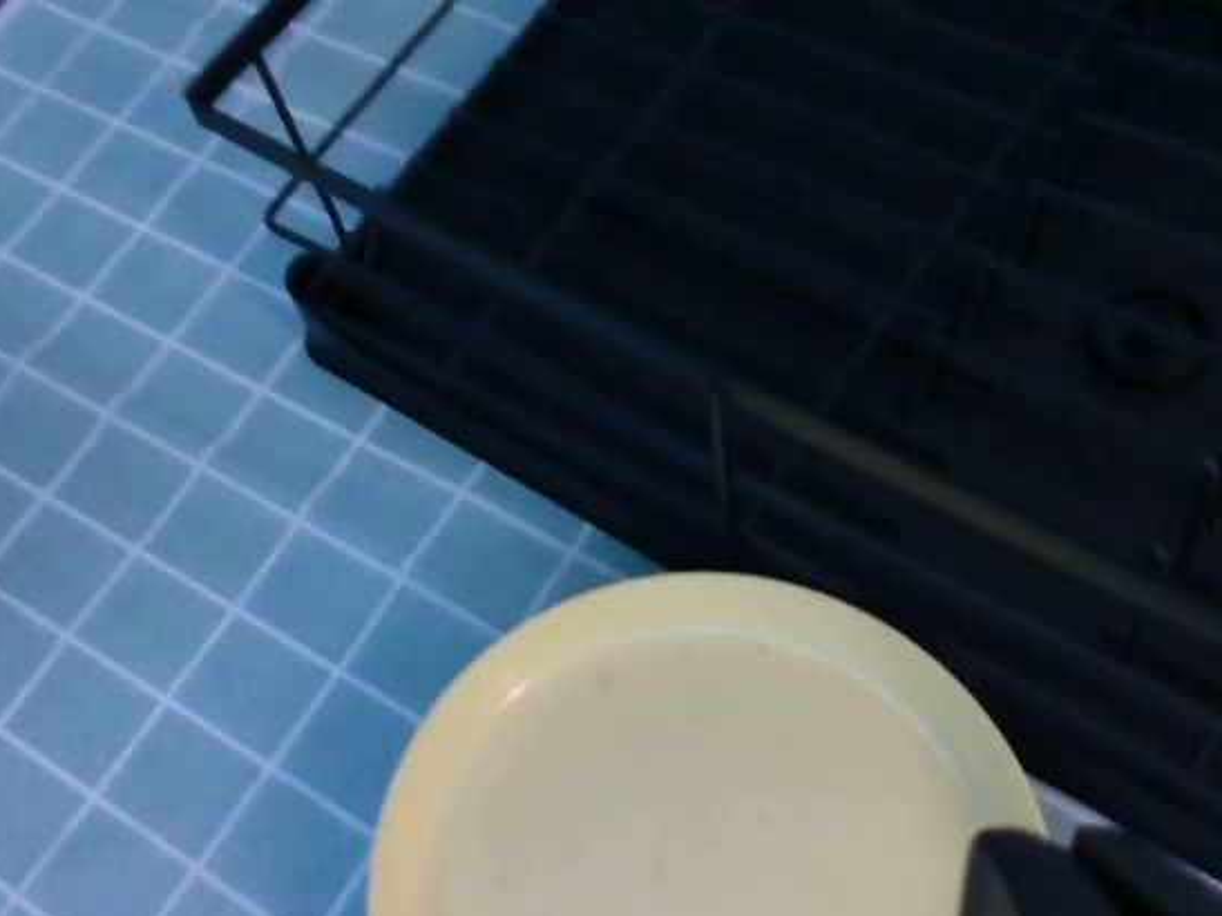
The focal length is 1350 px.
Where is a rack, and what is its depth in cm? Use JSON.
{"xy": [841, 296], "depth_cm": 49.8}
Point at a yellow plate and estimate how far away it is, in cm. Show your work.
Position in the image: (682, 821)
Endpoints: (380, 823), (1039, 823)
Size in pixels = 1039 - 380 = 659 px
Physical size: about 18.7 cm
Depth = focal length * physical size / size in pixels = 1350 * 18.7 / 659 = 38.3 cm
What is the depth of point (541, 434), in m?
0.49
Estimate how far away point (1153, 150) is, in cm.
50.7
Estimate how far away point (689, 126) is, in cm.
54.7
